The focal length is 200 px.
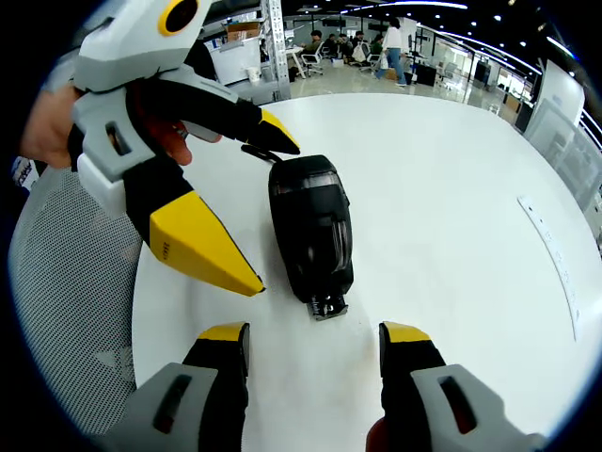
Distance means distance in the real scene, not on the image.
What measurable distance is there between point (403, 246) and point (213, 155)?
311 millimetres

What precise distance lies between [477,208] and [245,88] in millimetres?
1012

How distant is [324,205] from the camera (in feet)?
0.362

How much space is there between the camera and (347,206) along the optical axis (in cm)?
11.7

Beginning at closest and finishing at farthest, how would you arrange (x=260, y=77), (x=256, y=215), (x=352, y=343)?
1. (x=352, y=343)
2. (x=256, y=215)
3. (x=260, y=77)

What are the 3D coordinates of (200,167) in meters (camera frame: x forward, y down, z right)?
(0.281, -0.104, -0.176)

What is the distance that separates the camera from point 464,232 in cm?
17.2

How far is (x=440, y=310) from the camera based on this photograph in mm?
133

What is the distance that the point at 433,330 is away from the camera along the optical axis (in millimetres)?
125

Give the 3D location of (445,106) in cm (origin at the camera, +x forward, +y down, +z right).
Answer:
(40.4, -37.1, 40.9)

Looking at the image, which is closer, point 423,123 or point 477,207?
point 477,207

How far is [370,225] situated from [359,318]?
3.52 inches

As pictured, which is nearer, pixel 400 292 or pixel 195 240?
pixel 195 240

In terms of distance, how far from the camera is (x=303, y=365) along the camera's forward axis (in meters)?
0.123

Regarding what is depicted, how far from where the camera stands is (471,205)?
19.1cm

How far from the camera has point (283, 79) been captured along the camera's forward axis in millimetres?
722

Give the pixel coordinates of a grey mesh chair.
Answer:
(66,283)

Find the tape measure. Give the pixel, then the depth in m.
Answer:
(310, 231), 0.112 m

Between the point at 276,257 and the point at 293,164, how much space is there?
0.290 ft
